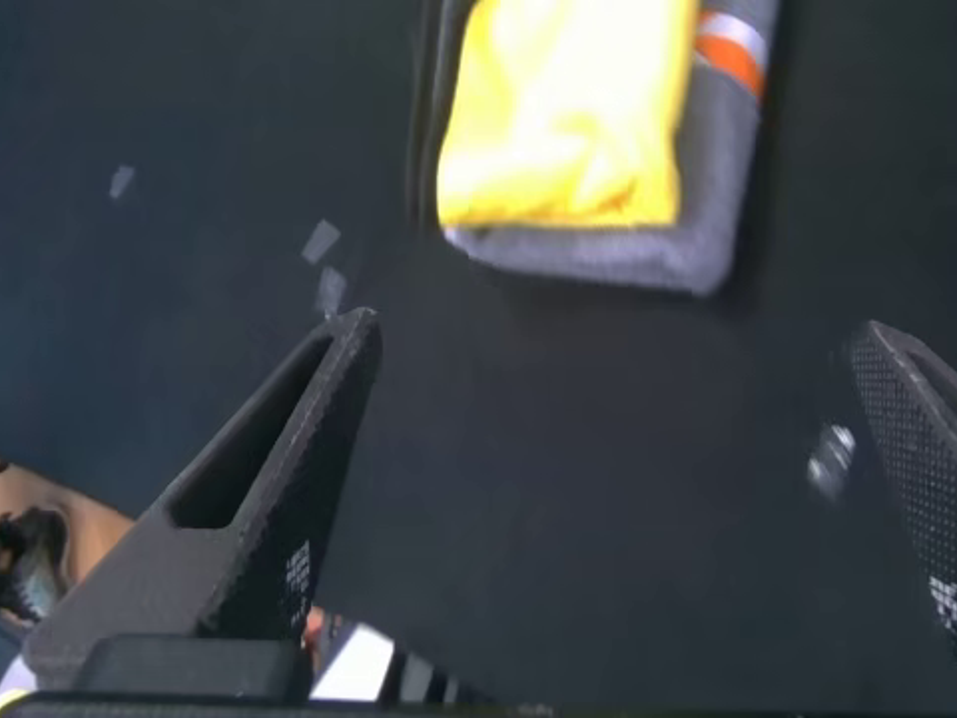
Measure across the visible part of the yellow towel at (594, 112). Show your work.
True size ~ 11.2 cm
Opposite edges: (452, 110), (678, 114)
Apparent size = sqrt((678 - 452)**2 + (114 - 110)**2) = 226 px
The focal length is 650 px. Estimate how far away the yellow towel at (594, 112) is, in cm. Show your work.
Distance from the camera = focal length * true size / apparent size = 650 * 11.2 / 226 = 32.2 cm
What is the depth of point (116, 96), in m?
0.517
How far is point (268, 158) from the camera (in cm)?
45.8
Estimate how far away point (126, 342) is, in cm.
46.9
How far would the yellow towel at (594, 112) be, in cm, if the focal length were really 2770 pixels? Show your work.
Distance from the camera = focal length * true size / apparent size = 2770 * 11.2 / 226 = 137.3 cm
